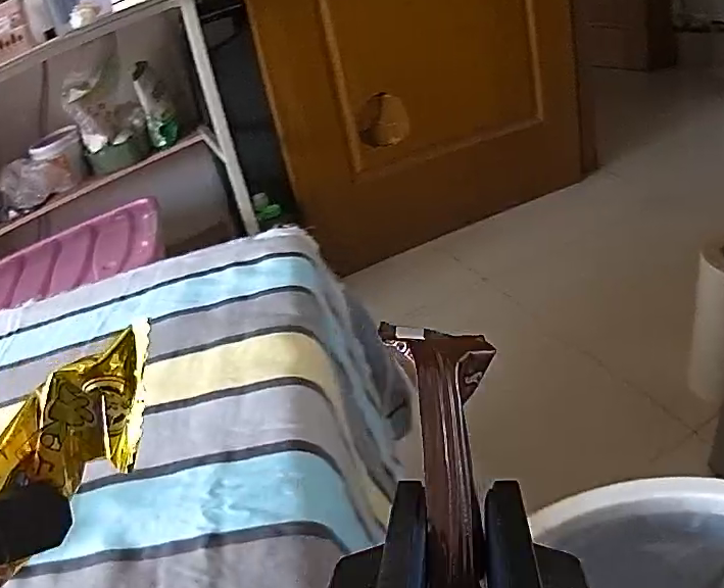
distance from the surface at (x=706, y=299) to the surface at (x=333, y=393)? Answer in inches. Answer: I get 26.9 in.
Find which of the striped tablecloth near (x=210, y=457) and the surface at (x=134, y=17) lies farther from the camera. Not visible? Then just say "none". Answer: the surface at (x=134, y=17)
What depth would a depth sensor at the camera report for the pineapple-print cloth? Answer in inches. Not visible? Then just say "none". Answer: none
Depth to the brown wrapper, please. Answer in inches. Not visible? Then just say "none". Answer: 4.6 in from the camera.
